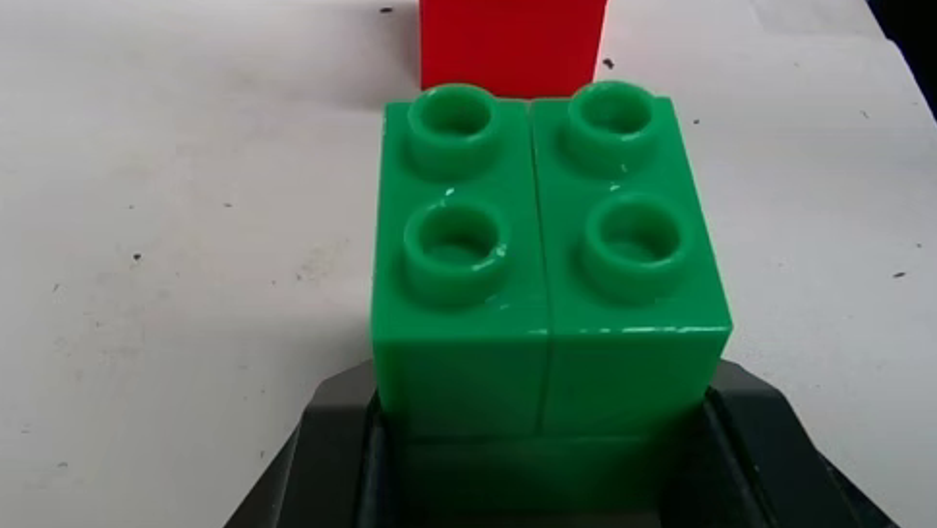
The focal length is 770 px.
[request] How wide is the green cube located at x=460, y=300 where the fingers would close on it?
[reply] 1.7 cm
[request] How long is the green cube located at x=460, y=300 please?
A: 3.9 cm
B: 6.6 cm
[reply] A: 3.9 cm
